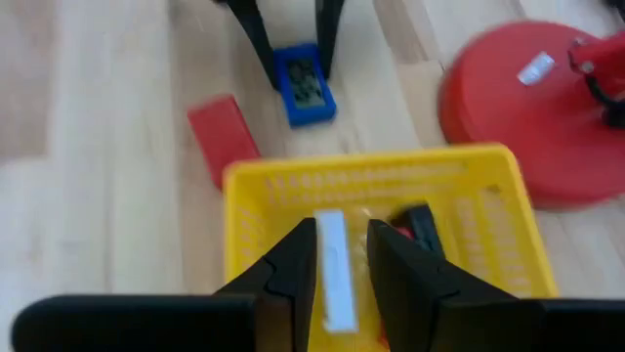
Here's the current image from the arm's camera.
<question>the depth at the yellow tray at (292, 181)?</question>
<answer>178 mm</answer>
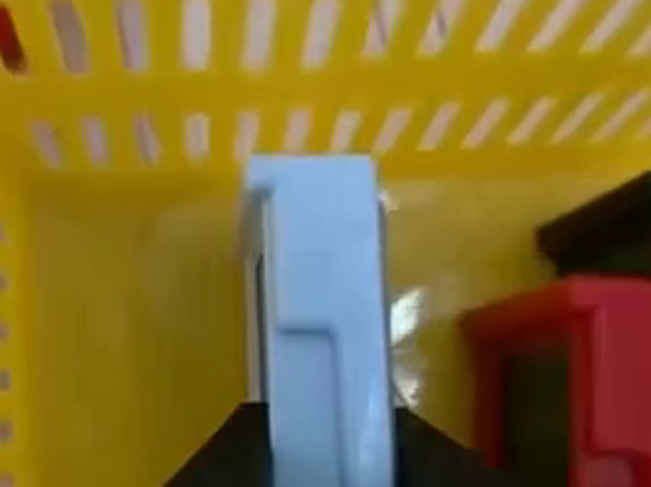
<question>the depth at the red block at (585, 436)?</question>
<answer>92 mm</answer>
